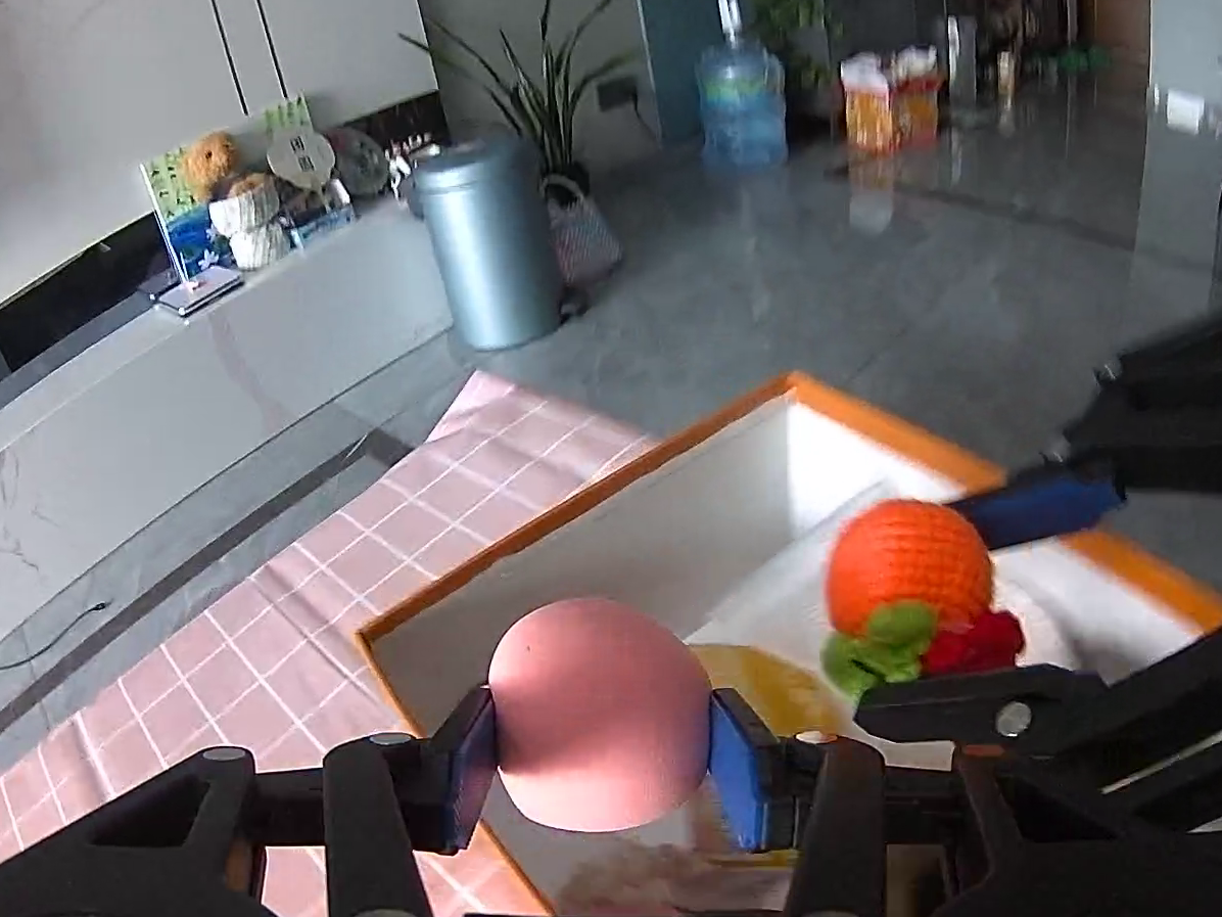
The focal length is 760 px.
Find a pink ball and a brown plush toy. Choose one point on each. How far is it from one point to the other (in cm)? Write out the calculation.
Pink ball: pixel (598, 694), depth ≈ 12.2 cm
Brown plush toy: pixel (212, 159), depth ≈ 120.1 cm
Difference in the image plane ≈ 106.2 cm
Depth difference = 120.1 − 12.2 = 107.9 cm
Straight-line distance = √(difference in the image plane² + depth difference²) = √(106.2² + 107.9²) = 151.4 cm
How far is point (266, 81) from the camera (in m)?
1.288
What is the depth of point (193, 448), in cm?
127.8
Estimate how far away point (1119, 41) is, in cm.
394.3
